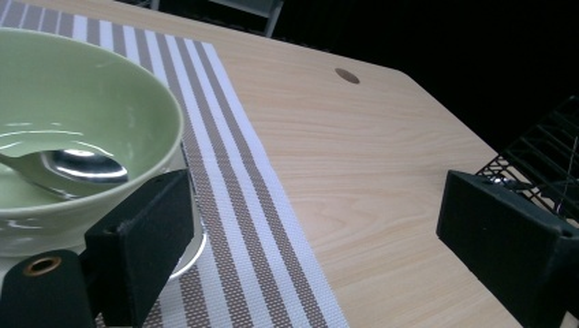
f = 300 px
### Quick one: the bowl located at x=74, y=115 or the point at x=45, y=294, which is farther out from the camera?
The bowl located at x=74, y=115

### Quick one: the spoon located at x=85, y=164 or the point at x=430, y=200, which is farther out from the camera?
The point at x=430, y=200

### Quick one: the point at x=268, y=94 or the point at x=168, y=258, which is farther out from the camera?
The point at x=268, y=94

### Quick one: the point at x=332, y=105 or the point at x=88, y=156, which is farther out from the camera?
The point at x=332, y=105

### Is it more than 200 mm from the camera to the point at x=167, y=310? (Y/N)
N

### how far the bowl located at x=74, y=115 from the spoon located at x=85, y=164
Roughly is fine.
33 mm

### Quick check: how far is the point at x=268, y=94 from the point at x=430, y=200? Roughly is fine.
225 mm

